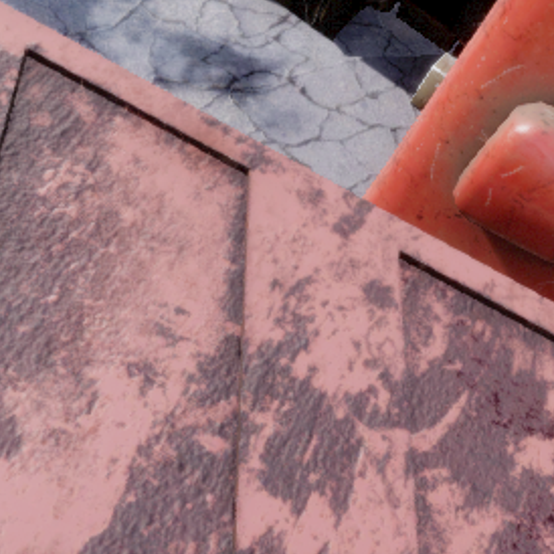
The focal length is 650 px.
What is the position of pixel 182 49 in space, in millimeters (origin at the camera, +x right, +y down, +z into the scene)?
(-863, -2105, 5917)

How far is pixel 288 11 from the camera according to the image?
21.1 feet

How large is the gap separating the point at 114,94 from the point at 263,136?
13.5 ft

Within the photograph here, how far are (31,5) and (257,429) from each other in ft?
18.2

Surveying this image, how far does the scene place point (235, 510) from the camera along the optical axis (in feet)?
4.44

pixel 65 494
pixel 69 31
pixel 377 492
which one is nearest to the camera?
pixel 65 494

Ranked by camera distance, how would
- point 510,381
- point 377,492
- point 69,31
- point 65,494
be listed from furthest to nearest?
point 69,31 → point 510,381 → point 377,492 → point 65,494

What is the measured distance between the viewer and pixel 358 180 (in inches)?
226

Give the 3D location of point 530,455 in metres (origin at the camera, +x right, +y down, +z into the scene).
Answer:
(0.62, 0.43, 1.57)

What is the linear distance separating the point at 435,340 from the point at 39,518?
38.9 inches

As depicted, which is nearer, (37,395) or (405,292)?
(37,395)

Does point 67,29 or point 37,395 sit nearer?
point 37,395

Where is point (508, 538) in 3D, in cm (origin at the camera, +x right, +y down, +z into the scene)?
(53, 59, 148)

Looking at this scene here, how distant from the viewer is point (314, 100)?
6.03 m

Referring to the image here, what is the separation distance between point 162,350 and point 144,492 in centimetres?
30

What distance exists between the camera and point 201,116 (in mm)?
1731

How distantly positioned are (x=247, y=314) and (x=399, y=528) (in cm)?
57

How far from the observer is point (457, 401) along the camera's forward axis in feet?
5.22

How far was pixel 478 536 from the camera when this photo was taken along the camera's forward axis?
1462 millimetres

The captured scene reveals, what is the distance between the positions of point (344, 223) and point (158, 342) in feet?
1.88

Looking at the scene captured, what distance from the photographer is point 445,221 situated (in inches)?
164

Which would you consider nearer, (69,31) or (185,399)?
(185,399)

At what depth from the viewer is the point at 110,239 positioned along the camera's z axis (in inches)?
61.3
